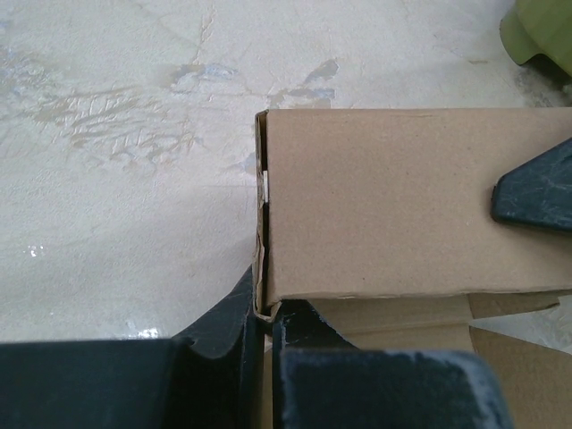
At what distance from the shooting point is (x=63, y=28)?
0.768ft

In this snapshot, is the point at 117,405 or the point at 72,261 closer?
the point at 117,405

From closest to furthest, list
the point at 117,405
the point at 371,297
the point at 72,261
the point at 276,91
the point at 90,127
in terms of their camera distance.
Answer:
1. the point at 117,405
2. the point at 371,297
3. the point at 72,261
4. the point at 90,127
5. the point at 276,91

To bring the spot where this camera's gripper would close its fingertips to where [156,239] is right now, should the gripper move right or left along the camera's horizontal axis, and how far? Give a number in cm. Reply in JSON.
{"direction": "left", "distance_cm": 6.4}

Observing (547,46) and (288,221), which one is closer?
(288,221)

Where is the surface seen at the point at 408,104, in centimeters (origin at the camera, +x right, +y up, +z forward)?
(8.5, 8.2, 25.0)

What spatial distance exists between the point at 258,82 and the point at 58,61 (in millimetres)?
129

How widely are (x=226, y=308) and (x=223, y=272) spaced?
8.7cm

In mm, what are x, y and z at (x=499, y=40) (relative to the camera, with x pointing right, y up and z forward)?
(177, 151, 295)

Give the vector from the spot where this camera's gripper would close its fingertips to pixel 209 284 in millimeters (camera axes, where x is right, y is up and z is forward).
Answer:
(-34, -10, 32)

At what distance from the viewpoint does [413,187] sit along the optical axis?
0.326 ft

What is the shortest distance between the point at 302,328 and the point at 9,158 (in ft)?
0.66

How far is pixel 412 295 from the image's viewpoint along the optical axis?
3.51 inches

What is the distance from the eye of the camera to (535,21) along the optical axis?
0.26 m

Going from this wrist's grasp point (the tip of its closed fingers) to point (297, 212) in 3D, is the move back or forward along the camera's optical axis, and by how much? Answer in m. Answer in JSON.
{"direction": "back", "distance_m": 0.054}

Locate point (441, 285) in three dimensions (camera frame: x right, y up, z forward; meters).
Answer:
(0.038, -0.018, 0.089)

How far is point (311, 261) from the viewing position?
9.0cm

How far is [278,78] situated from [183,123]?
7.5cm

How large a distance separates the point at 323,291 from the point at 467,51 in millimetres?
285

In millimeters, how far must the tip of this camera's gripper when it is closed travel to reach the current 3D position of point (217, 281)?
46

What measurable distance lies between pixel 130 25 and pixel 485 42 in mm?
282

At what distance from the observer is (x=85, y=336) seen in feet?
0.53

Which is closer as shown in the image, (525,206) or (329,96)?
(525,206)

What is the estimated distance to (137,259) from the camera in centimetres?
18.0

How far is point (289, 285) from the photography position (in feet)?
0.28

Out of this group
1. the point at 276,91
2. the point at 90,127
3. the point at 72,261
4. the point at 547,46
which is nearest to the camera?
the point at 72,261

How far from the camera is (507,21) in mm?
296
